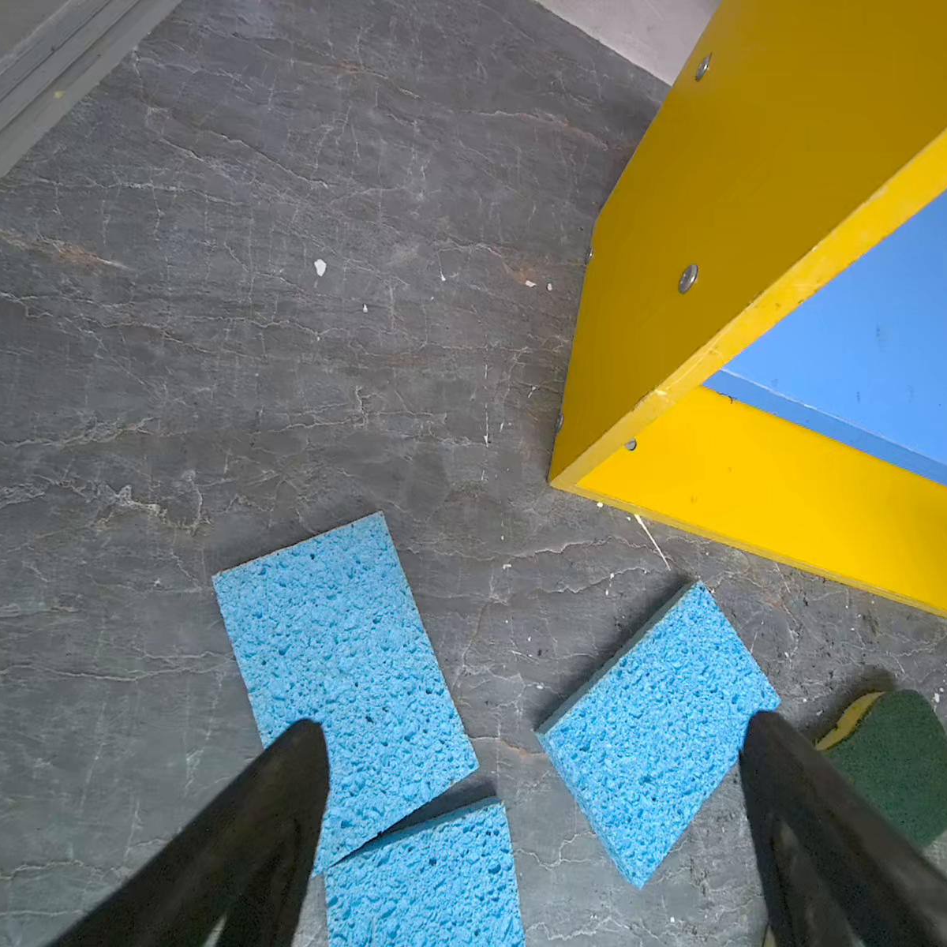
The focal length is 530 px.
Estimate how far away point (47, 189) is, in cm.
27.2
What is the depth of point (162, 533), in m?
0.238
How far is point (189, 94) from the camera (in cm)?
31.7
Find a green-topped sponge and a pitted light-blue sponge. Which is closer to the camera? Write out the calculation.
Green-topped sponge: pixel (888, 751), depth: about 30.1 cm
Pitted light-blue sponge: pixel (641, 741), depth: about 26.3 cm
Depths: 26.3 < 30.1
Answer: pitted light-blue sponge
